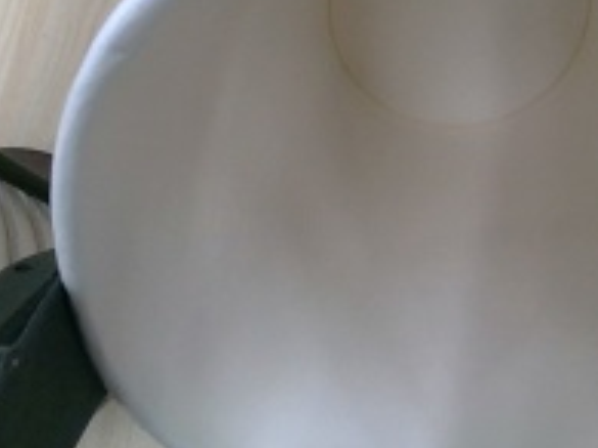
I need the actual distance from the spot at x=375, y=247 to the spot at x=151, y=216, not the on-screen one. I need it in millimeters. 41 millimeters.
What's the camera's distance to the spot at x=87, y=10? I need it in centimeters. 26.5 centimeters.
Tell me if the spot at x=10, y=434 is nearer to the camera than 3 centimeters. No.
